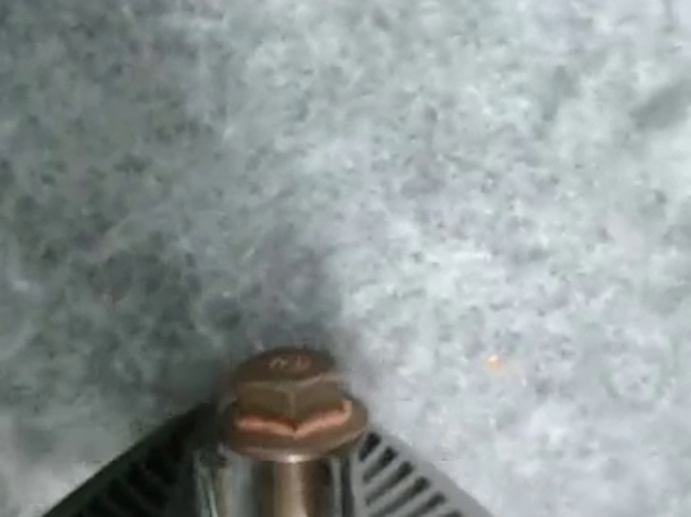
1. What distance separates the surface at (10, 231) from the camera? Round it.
Approximately 0.11 meters.
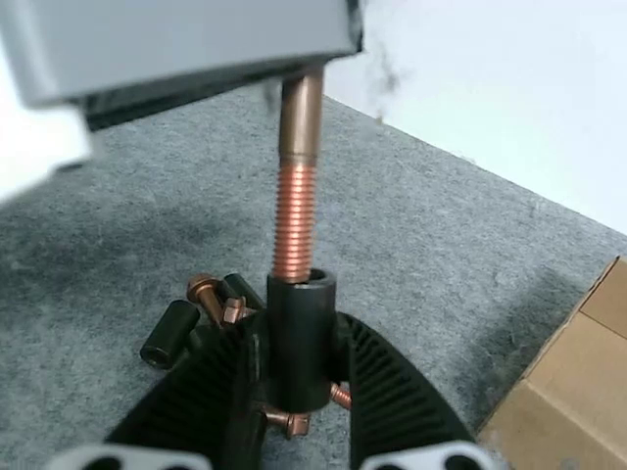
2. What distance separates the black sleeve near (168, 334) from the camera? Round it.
Approximately 0.22 meters.
